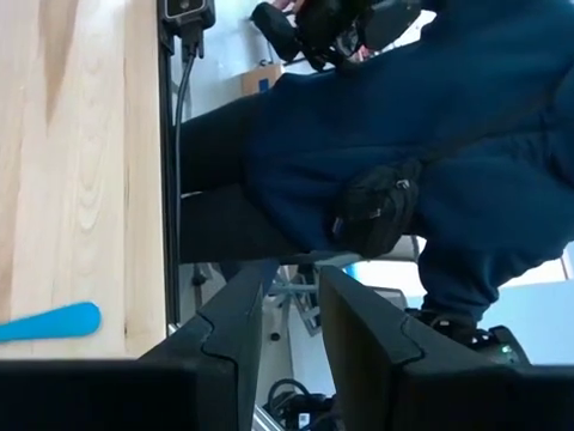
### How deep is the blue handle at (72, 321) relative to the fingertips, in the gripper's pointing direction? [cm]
10.6 cm.

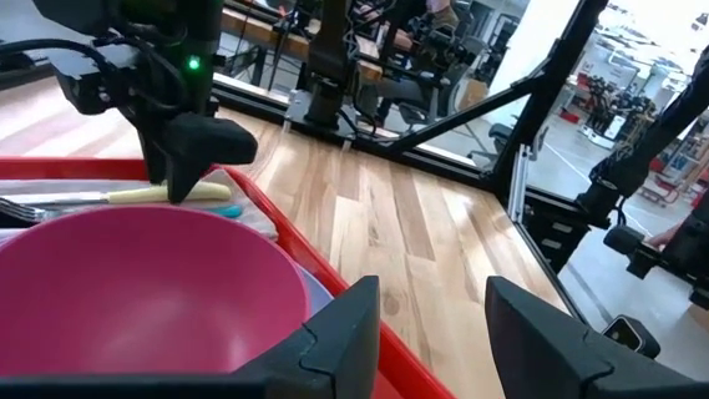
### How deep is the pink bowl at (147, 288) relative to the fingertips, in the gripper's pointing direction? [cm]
14.1 cm.

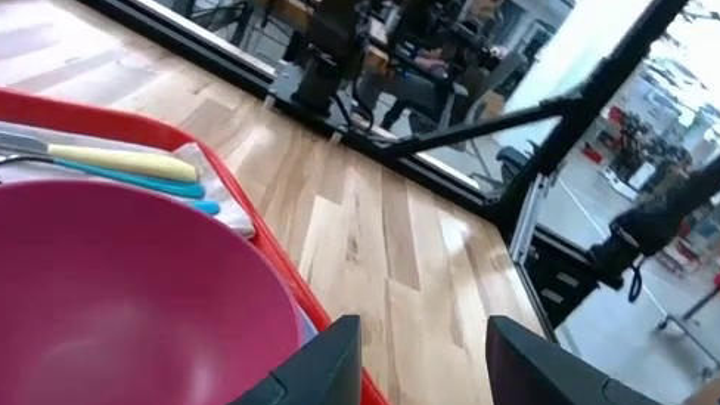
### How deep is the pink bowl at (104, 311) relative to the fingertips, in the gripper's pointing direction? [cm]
13.8 cm.

